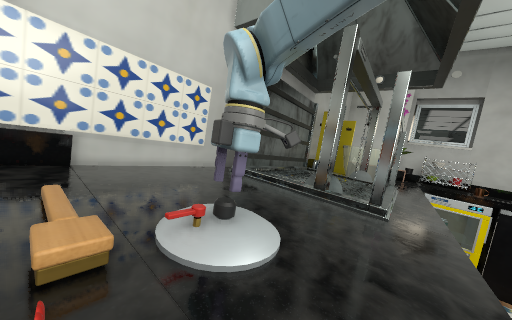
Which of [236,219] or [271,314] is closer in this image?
[271,314]

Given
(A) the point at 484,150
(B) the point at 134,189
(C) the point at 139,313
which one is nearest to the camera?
(C) the point at 139,313

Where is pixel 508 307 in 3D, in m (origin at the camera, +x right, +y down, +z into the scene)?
(2.276, 1.330, 1.695)

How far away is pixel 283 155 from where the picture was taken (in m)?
1.34

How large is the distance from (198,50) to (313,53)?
1.24 metres

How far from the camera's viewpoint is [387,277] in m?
0.28

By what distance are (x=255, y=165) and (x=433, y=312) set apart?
92.4cm

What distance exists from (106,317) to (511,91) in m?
3.67

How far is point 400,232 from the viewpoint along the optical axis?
0.48m

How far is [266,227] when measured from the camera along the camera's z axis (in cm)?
33.2

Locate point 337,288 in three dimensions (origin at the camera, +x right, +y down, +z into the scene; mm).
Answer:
(104, 164, 239)

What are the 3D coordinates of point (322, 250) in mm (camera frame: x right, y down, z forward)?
(116, 158, 328)

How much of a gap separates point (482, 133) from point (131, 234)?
11.420 feet

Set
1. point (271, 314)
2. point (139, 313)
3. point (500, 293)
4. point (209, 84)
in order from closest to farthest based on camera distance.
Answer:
point (139, 313) < point (271, 314) < point (209, 84) < point (500, 293)

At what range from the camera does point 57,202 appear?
0.928ft

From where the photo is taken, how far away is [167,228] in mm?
286

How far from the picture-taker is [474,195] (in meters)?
1.99

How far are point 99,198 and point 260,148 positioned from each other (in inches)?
32.37

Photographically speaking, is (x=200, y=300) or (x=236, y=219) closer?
(x=200, y=300)

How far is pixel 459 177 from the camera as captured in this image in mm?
2323

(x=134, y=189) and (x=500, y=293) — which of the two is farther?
(x=500, y=293)

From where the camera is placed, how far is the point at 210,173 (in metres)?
0.85

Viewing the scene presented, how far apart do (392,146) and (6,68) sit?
41.99 inches
